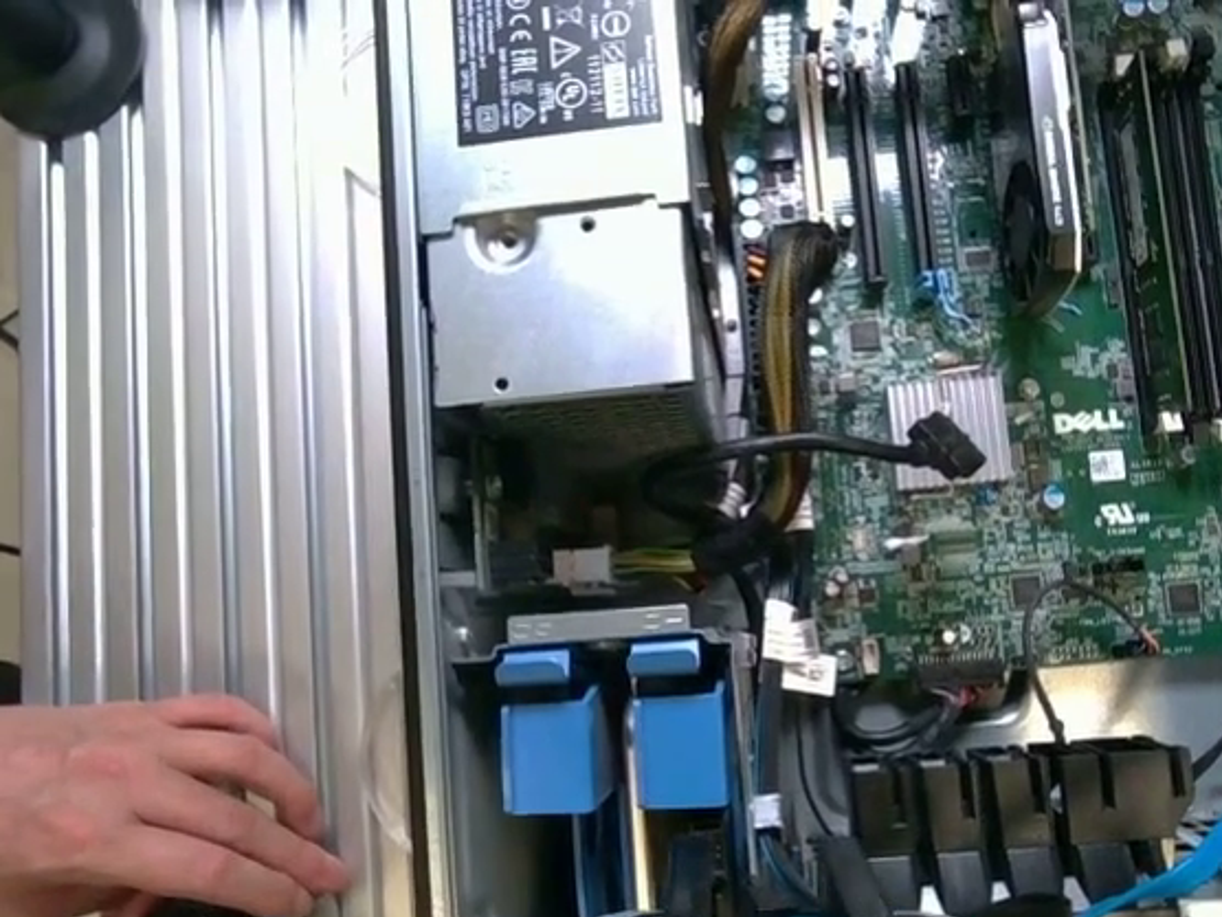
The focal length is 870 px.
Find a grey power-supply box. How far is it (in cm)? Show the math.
Position in the image: (568, 210)
Endpoints: (425, 241), (703, 216)
Apparent size = √((703 − 425)² + (241 − 216)²) = 279 px
True size ≈ 6.9 cm
Depth = focal length × true size / apparent size = 870 × 6.9 / 279 = 21.5 cm
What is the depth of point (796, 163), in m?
0.36
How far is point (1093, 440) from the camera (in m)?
0.34
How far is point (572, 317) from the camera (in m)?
0.21
